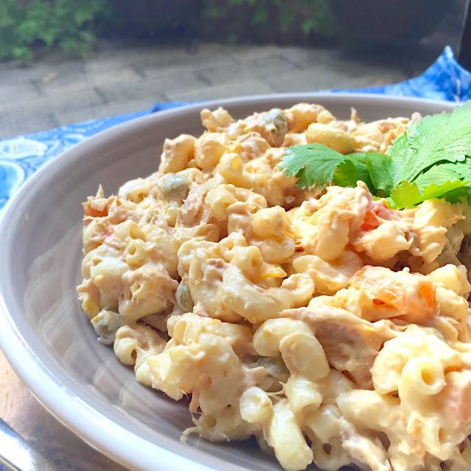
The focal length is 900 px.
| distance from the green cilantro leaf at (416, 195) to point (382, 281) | 35mm. |
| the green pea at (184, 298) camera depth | 250mm. |
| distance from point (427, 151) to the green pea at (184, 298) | 86mm. |
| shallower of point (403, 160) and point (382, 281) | Point (382, 281). |
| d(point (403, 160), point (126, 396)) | 108mm. |
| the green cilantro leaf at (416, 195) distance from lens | 253mm. |
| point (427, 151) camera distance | 270mm. |
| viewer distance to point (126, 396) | 238mm. |
